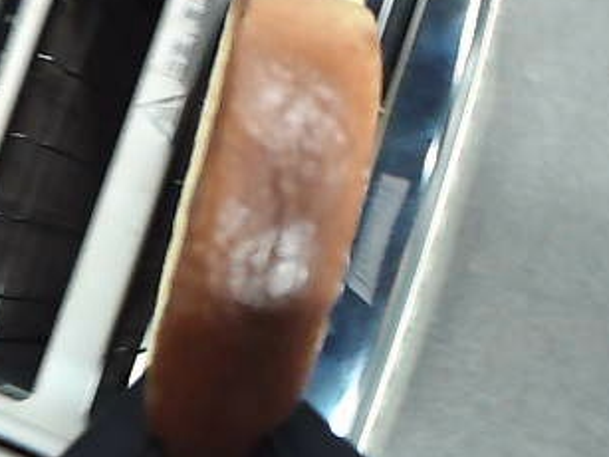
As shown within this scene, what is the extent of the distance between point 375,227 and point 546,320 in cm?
19.2

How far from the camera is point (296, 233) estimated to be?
8.8cm

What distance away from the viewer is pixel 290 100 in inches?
3.42

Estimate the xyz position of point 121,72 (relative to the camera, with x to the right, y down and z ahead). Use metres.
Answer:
(-0.066, -0.057, 0.320)

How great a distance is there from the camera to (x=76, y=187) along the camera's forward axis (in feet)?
1.019

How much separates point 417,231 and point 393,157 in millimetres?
20

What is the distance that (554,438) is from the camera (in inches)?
15.50

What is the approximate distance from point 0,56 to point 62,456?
0.645 ft

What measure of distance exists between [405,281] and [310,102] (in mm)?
149

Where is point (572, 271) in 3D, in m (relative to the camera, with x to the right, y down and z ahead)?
(0.113, 0.018, 0.399)

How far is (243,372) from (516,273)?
325 mm

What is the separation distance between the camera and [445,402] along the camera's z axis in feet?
1.320

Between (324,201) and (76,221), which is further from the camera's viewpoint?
(76,221)

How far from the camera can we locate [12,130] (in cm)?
26.6

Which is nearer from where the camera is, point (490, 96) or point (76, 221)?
point (76, 221)

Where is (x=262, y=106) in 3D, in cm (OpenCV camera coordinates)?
(-0.4, -1.2, 8.6)

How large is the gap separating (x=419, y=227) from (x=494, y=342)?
18.5 centimetres

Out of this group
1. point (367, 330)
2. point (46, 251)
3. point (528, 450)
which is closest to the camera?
point (367, 330)

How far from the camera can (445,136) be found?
23.2cm

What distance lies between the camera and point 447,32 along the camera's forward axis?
233 millimetres

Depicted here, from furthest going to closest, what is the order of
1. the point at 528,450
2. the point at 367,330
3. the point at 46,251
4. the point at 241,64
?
the point at 528,450 → the point at 46,251 → the point at 367,330 → the point at 241,64

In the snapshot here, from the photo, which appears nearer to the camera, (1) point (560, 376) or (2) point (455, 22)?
(2) point (455, 22)

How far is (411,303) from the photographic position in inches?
9.41
